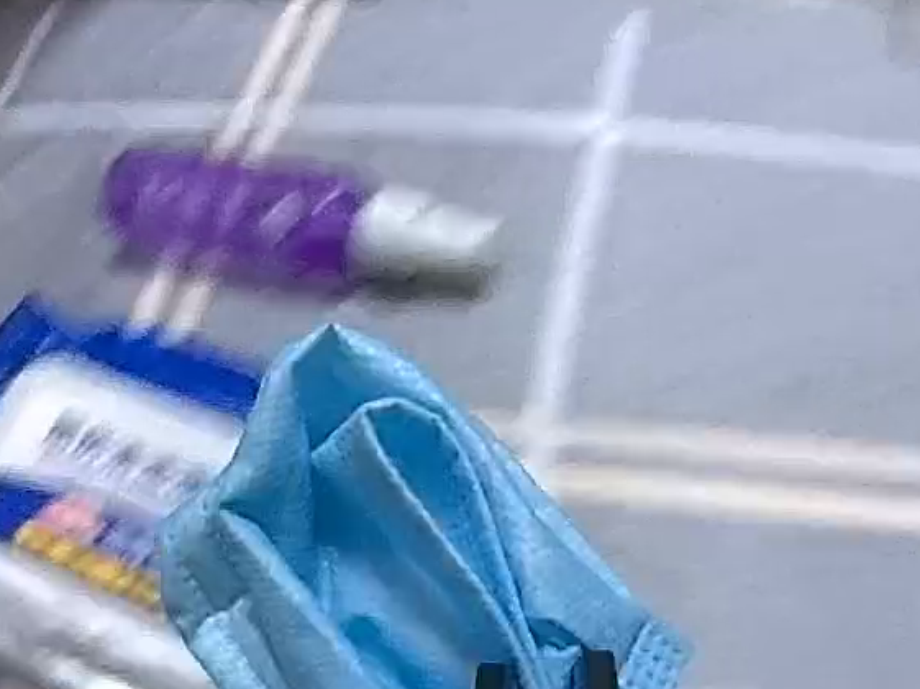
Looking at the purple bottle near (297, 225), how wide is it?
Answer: about 3.8 centimetres
